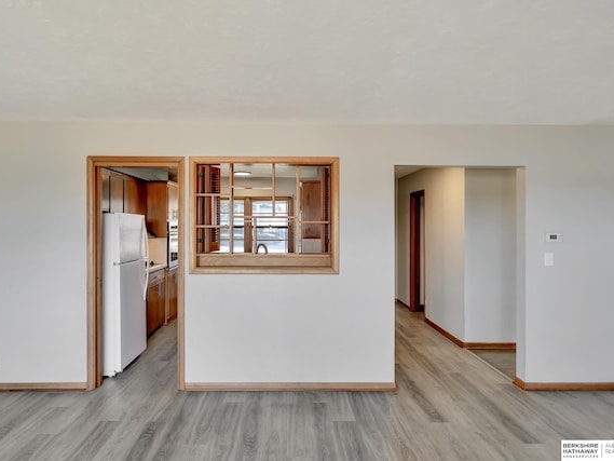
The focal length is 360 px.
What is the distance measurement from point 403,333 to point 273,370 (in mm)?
2459

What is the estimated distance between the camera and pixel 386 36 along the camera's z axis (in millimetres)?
1728

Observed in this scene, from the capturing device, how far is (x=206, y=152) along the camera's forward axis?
10.3ft

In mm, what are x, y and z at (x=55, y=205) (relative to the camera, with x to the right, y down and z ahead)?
(-2209, -218, 3072)

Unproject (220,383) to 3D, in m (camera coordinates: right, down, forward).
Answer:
(-0.76, 1.35, 3.13)

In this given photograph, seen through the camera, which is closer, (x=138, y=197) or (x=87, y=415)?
(x=87, y=415)

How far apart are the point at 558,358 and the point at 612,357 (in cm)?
47

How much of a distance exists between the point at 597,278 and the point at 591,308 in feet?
0.90

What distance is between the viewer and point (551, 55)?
6.40ft

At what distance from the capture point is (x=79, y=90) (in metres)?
2.35

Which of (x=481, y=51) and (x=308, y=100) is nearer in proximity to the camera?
(x=481, y=51)

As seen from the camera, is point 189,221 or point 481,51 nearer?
point 481,51

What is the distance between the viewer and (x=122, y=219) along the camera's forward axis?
11.3 ft

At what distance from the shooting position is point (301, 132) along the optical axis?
3.19 metres

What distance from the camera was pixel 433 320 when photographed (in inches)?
208

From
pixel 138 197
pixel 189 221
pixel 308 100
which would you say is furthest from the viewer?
pixel 138 197

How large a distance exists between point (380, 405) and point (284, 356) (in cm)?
88

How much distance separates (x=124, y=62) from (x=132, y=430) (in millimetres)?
2446

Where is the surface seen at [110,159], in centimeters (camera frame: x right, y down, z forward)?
(-173, -63, 310)

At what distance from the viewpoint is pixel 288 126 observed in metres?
3.17

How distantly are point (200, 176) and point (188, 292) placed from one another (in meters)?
1.06

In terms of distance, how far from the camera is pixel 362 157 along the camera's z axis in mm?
3199

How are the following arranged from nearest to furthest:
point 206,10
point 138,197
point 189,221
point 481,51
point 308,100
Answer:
point 206,10 → point 481,51 → point 308,100 → point 189,221 → point 138,197
